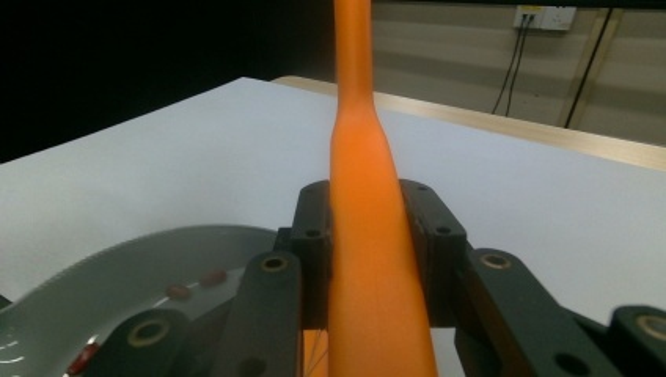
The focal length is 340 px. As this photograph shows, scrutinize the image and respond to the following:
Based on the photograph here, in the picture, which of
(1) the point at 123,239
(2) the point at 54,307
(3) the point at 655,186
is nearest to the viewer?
(2) the point at 54,307

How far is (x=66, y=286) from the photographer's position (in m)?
0.18

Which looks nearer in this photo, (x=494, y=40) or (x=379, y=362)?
(x=379, y=362)

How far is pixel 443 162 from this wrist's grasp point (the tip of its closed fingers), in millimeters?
226

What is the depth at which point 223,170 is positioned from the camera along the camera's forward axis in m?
0.32

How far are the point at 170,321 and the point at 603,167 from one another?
1.187 ft

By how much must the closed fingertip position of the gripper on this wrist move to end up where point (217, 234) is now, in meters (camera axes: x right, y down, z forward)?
(-0.081, 0.023, 0.101)

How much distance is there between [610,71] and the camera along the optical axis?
1122 mm

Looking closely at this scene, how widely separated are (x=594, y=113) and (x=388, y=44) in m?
0.81

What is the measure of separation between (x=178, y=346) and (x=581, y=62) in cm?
146.4

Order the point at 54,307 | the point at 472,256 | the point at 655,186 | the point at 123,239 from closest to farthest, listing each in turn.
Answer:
1. the point at 472,256
2. the point at 54,307
3. the point at 123,239
4. the point at 655,186

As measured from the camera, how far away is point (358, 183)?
0.10m

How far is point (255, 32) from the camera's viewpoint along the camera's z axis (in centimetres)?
116.1

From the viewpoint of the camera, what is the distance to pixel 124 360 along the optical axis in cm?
5.1

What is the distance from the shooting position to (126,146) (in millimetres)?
375

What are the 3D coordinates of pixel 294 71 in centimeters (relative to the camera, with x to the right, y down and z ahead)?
(-14.0, -43.0, 126.3)

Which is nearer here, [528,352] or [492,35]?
[528,352]

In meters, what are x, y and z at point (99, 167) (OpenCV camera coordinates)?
(-0.233, -0.020, 0.340)

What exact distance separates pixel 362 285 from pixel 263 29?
124.7cm

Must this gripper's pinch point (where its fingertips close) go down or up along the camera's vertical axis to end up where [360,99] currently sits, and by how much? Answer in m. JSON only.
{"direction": "up", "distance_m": 0.049}

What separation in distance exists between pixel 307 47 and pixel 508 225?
116.8cm

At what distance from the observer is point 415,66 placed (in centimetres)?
143.4

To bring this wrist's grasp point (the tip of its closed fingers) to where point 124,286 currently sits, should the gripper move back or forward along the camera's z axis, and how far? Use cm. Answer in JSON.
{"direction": "forward", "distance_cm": 8.3}

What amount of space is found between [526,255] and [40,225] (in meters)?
0.36

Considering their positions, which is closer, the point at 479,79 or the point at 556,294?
the point at 556,294

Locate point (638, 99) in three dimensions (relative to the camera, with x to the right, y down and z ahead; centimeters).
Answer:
(101.1, -29.0, 112.0)

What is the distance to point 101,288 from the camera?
7.42 inches
